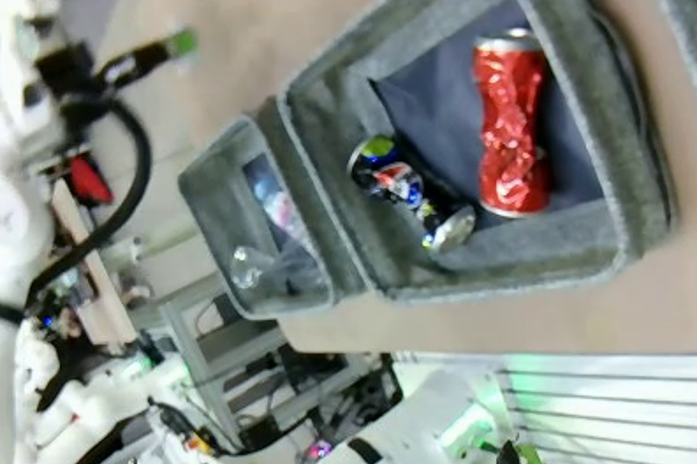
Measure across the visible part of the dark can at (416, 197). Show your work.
Actual size ≈ 12.0 cm
Edges: (360, 146), (464, 241)
Size in the image = √((464 − 360)² + (241 − 146)²) = 141 px
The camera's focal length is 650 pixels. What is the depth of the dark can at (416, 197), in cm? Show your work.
Distance from the camera = focal length × actual size / size in the image = 650 × 12.0 / 141 = 55.3 cm
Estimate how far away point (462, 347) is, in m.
0.642
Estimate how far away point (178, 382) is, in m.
2.238
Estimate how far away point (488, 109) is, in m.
0.413
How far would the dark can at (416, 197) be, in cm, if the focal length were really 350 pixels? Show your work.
Distance from the camera = focal length × actual size / size in the image = 350 × 12.0 / 141 = 29.8 cm
